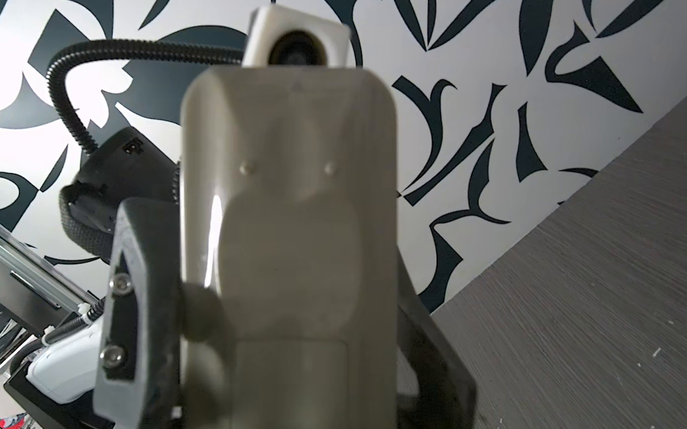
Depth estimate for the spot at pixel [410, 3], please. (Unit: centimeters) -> 57.1 cm
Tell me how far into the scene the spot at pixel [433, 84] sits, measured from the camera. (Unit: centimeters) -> 61.3 cm
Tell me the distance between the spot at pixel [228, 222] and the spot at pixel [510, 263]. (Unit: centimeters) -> 60.6 cm
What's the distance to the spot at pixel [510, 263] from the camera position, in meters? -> 0.610 m
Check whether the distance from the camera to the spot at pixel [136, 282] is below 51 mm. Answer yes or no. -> no
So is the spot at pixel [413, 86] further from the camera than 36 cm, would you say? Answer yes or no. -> yes
